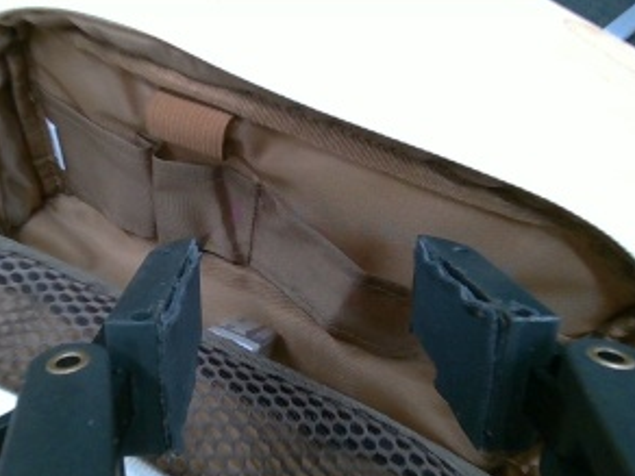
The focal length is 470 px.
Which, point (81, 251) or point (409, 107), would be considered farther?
point (409, 107)

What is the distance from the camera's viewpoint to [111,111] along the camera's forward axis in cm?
14.3

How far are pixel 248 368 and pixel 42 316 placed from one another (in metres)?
0.059

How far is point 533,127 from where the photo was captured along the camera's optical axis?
0.280 m

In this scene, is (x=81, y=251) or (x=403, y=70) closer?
(x=81, y=251)

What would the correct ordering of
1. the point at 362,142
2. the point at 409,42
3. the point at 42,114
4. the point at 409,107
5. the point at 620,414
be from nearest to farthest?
the point at 620,414 < the point at 362,142 < the point at 42,114 < the point at 409,107 < the point at 409,42

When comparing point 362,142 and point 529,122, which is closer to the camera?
point 362,142

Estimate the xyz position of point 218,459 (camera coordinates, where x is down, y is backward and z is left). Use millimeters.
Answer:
(53, -110, 24)

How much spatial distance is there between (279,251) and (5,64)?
4.25 inches

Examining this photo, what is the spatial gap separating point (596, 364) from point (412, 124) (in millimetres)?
211

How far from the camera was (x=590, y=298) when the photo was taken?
132mm

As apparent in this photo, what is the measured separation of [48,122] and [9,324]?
79 mm

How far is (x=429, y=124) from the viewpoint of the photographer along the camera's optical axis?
0.873ft

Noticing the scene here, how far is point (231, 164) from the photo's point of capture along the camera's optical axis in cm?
14.5

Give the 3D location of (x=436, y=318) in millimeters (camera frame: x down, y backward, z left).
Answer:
(15, -92, -22)

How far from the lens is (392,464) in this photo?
4.76 inches

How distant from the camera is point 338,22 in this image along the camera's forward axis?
11.71 inches

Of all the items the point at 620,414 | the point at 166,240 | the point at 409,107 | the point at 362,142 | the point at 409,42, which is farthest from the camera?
the point at 409,42

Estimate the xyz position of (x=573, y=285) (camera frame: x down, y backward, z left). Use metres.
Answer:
(0.013, -0.131, -0.066)

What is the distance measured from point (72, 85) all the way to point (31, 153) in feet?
0.148

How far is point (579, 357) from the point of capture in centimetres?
7.0

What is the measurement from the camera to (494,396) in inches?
3.04

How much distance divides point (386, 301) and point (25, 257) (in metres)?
0.109
